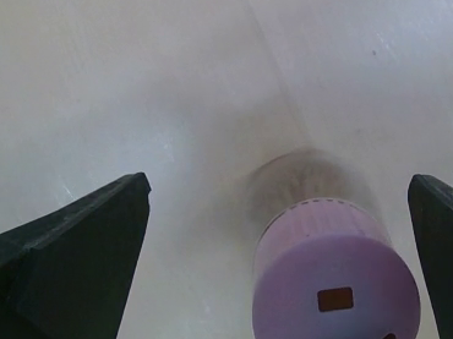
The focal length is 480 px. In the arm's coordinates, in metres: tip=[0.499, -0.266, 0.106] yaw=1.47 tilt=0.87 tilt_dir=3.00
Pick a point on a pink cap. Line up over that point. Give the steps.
Pink cap: pixel (337, 289)
Going straight down, the gripper lands at: (276, 162)
Error right in the picture ≈ 0.014 m
Error up in the picture ≈ -0.024 m
Picture right, in the arm's axes = (cos(yaw), sin(yaw)) = (cos(1.47), sin(1.47)) = (0.101, 0.995)
Picture up, in the arm's axes = (-sin(yaw), cos(yaw)) = (-0.995, 0.101)
Move = error right × picture right + error up × picture up = 0.014 × (0.101, 0.995) + (-0.024) × (-0.995, 0.101) = (0.025, 0.012) m
New position = tip + move = (0.499, -0.266) + (0.025, 0.012) = (0.524, -0.254) m
Distance to move = √(0.025² + 0.012²) = 0.028 m
Already lined up (within 0.02 m)? 0.028 ≥ 0.02, so no
